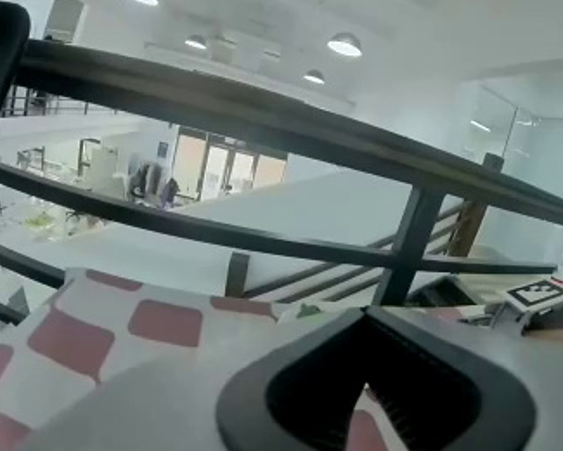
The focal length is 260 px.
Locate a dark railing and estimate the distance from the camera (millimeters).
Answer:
(317,134), 397 millimeters

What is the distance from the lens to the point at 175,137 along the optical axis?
6626 mm

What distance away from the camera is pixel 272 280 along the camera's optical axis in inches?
94.33

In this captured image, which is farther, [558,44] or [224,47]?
[224,47]

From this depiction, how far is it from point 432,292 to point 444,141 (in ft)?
6.955

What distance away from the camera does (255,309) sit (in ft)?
1.311

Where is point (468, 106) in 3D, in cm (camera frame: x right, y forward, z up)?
(254.8, 277.5, 164.1)

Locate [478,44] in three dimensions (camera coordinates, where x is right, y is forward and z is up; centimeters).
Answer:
(224.4, 205.3, 215.5)

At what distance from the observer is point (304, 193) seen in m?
2.039

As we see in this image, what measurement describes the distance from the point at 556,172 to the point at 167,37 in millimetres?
8271

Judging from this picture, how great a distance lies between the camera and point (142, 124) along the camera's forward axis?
6375mm

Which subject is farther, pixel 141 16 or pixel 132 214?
pixel 141 16

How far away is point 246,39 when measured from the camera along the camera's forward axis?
200.12 inches

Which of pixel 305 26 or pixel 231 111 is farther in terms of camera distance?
pixel 305 26

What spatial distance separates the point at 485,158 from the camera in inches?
81.35

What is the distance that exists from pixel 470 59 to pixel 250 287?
3579 mm

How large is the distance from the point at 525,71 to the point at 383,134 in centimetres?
286.5

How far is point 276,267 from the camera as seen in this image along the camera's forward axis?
7.739 feet
